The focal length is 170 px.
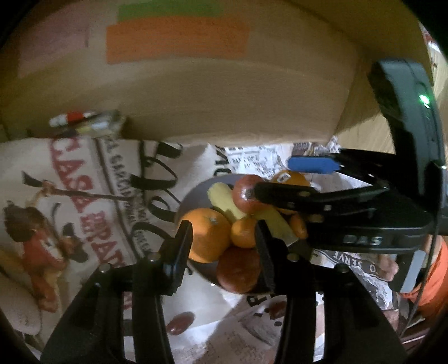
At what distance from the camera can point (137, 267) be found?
0.218 feet

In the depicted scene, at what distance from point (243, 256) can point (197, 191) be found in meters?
0.131

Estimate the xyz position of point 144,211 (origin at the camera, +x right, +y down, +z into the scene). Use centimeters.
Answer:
(-10.9, 4.2, 21.4)

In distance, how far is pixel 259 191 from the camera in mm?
138

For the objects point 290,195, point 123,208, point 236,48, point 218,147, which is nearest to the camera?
point 290,195

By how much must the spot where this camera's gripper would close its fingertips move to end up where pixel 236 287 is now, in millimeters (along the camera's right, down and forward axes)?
(12, 66, 9)

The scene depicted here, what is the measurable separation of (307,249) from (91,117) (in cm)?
35.3

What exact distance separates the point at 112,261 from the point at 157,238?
7.2 centimetres

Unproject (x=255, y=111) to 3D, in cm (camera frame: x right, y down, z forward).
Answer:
(5.7, -12.7, 29.5)

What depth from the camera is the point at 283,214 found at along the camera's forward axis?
224 millimetres

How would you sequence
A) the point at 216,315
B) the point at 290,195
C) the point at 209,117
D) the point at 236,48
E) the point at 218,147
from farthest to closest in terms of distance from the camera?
the point at 218,147 > the point at 209,117 > the point at 236,48 > the point at 216,315 > the point at 290,195

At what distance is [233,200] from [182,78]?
188mm

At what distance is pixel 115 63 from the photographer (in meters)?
0.157

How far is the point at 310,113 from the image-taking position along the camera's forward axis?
33.7 cm

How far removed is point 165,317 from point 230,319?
0.072 meters

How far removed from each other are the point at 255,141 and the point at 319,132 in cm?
19.7

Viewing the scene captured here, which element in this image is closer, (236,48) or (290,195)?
(290,195)

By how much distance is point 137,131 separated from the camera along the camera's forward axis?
242mm

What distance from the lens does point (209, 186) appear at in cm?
26.9

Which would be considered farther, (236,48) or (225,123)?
(225,123)

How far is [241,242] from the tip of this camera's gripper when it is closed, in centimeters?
4.3

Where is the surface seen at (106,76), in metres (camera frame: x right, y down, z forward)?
(-0.164, -0.145, 0.164)

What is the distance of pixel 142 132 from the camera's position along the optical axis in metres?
0.248

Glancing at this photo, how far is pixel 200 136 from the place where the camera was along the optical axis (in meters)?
0.294

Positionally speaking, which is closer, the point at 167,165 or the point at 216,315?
the point at 216,315

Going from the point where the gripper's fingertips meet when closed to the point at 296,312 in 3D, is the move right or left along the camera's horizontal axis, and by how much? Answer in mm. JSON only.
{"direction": "right", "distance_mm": 27}

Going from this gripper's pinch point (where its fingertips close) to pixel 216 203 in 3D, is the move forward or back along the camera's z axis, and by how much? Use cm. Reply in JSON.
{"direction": "forward", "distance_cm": 9.7}
